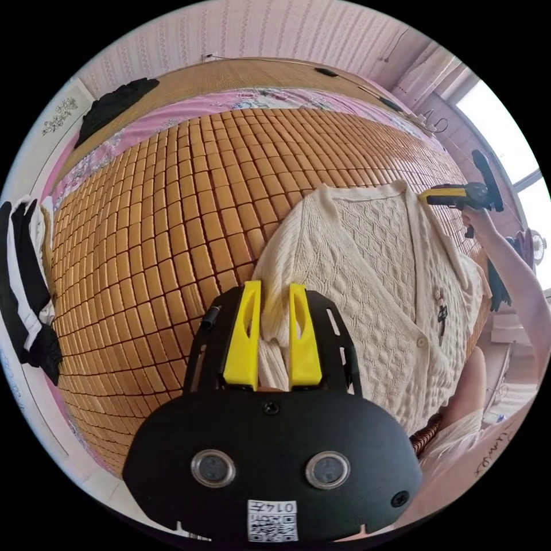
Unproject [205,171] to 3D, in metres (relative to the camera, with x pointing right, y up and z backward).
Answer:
(-0.121, 0.185, -0.221)

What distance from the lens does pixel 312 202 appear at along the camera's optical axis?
0.22 m

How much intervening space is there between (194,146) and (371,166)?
1.270 ft

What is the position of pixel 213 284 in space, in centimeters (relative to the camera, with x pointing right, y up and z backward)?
(-8.3, -0.4, -20.1)

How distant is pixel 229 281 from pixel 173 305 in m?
0.09

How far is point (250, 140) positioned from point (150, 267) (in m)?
0.30

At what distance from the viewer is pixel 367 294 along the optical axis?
0.22 metres

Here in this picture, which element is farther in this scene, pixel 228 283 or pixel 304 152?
pixel 304 152

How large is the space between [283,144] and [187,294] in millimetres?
326

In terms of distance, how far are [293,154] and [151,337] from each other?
396mm

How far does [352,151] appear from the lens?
0.28 meters

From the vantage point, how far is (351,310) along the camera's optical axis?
0.700ft

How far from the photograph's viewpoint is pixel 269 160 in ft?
0.80

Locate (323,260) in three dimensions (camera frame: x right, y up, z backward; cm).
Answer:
(6.5, 2.8, -21.5)

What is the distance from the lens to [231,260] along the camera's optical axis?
0.686 feet

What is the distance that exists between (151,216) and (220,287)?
170mm

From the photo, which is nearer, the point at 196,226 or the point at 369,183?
the point at 196,226

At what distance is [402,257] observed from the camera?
25.4 cm

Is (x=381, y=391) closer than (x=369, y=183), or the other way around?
(x=381, y=391)

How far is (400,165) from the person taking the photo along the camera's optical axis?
31.3 cm

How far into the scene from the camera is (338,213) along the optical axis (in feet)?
0.76
